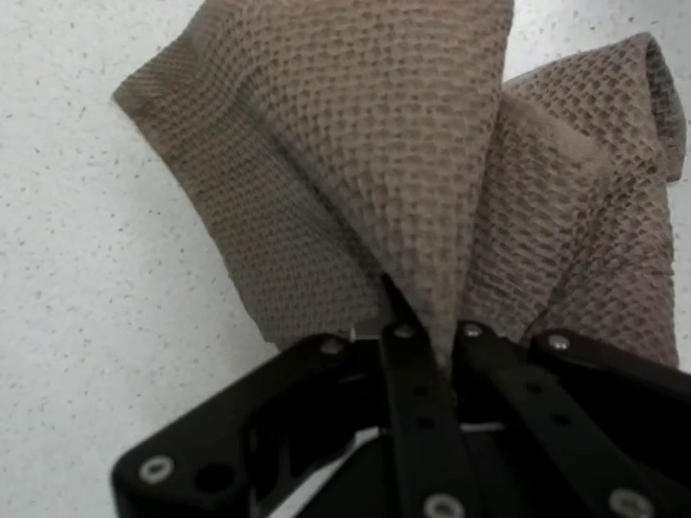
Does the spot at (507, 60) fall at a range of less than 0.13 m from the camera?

no

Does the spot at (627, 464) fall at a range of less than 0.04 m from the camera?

no

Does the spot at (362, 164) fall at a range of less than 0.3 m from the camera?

yes

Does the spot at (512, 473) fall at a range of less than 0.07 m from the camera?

no

